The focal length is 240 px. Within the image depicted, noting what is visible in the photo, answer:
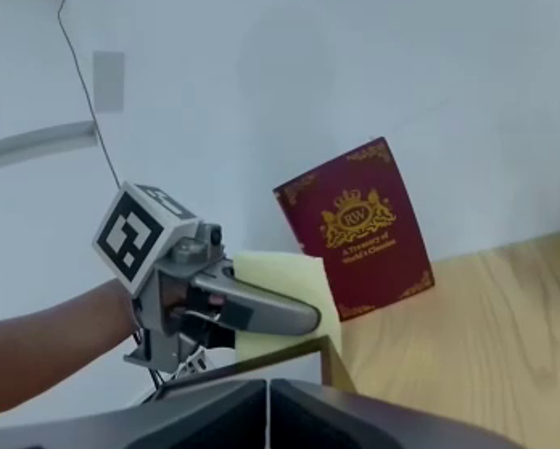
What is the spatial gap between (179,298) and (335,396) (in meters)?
0.142

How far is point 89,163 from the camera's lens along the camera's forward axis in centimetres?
64.0

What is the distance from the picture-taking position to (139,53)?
1.971ft

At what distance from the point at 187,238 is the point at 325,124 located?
32.5 cm

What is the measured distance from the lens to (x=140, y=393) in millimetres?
522

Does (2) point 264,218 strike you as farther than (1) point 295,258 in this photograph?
Yes

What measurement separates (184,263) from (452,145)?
38.9 cm

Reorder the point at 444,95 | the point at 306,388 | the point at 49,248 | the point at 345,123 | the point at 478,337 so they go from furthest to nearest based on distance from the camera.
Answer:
1. the point at 49,248
2. the point at 345,123
3. the point at 444,95
4. the point at 478,337
5. the point at 306,388

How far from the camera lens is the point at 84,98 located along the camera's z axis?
0.607 m

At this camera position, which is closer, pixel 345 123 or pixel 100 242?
pixel 100 242

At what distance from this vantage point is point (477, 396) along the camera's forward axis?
141 millimetres

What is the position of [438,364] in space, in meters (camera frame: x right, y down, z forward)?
(0.162, 0.135, 0.195)

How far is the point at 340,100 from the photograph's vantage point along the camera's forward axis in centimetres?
38.7

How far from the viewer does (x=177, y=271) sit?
0.536ft

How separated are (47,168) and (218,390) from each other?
824 millimetres

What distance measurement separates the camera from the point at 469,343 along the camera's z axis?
19.6 cm

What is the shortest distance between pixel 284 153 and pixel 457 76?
0.316 m

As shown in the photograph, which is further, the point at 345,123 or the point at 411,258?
the point at 345,123

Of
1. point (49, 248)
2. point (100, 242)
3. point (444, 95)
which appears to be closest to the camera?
point (100, 242)

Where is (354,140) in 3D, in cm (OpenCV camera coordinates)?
(12.4, -14.1, 39.5)

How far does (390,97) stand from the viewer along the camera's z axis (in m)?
0.346

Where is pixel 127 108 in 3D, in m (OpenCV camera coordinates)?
(-0.486, -0.393, 0.687)

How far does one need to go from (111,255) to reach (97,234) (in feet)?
0.084
